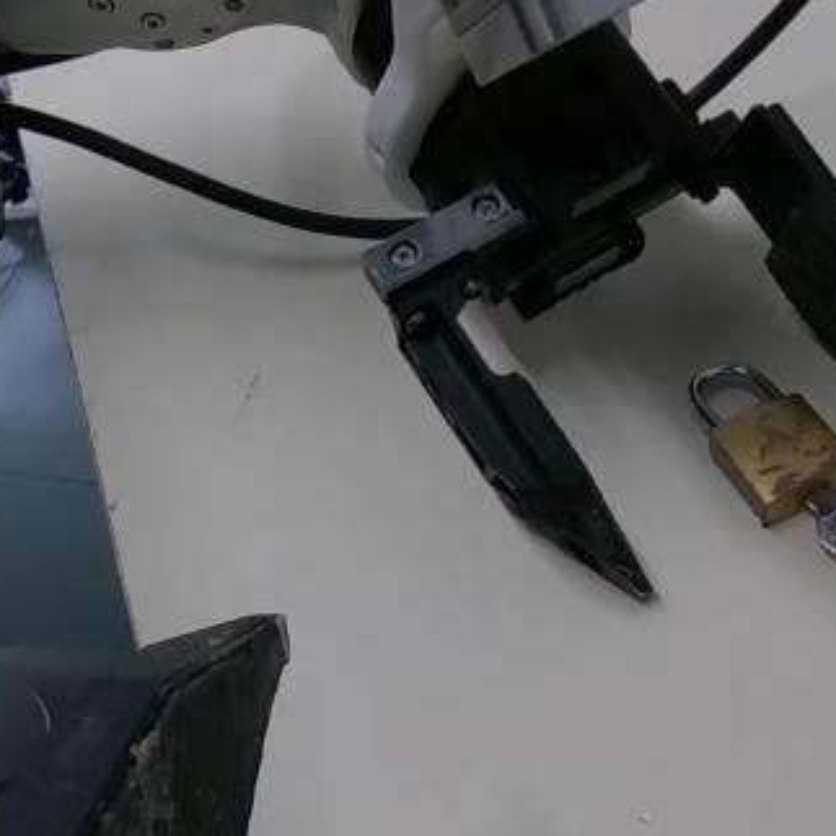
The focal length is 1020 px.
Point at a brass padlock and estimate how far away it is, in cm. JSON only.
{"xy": [777, 449], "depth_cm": 21.8}
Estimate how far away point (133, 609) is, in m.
0.238
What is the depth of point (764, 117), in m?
0.216
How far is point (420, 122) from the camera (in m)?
0.211
